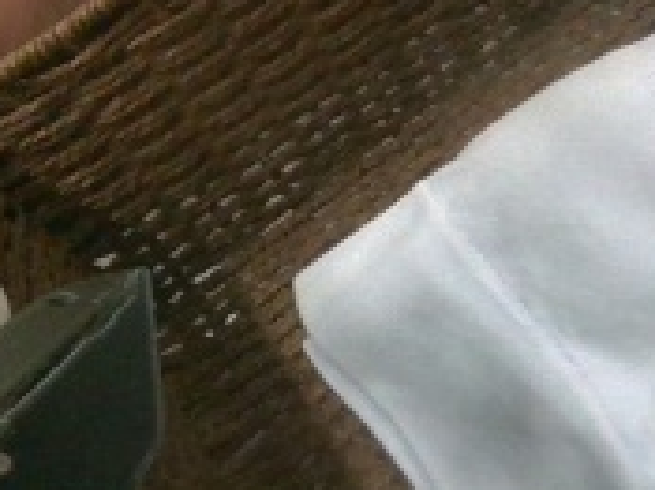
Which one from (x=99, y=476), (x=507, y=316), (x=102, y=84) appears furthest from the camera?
(x=102, y=84)

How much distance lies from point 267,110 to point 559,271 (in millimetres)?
137

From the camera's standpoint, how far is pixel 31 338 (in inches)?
3.13

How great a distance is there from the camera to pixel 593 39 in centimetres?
31.8

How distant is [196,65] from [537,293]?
0.141 meters

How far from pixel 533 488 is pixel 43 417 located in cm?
15.1

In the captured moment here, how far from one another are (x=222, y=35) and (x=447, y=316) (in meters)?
0.124

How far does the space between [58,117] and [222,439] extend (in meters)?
0.117

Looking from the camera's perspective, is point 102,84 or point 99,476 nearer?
point 99,476

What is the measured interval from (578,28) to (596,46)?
0.014m

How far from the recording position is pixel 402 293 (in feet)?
0.750

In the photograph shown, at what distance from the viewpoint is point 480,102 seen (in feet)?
1.058

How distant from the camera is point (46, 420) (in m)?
0.073

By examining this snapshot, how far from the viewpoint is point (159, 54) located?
269 mm

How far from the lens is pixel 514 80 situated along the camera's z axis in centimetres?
32.2

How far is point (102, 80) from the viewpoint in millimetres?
267

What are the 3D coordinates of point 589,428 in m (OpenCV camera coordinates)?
(0.063, 0.044, 0.188)

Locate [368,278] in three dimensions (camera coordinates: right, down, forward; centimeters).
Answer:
(1.3, 1.0, 23.9)

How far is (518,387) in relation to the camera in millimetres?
203

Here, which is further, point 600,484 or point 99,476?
point 600,484

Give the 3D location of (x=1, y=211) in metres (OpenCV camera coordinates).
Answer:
(-0.098, -0.010, 0.262)

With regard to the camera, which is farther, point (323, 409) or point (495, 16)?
point (495, 16)

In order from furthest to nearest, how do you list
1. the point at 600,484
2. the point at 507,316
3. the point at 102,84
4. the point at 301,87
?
the point at 301,87, the point at 102,84, the point at 507,316, the point at 600,484
